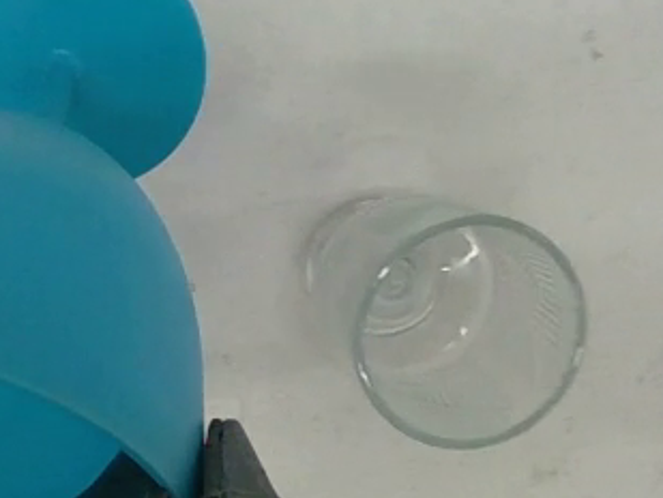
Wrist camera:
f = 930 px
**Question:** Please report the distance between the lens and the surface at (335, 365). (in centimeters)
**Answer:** 37.6

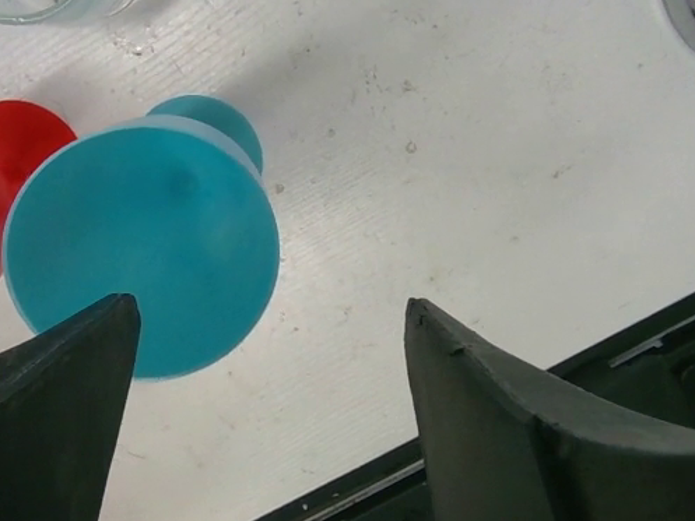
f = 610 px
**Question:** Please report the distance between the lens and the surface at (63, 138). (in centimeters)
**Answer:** 31.6

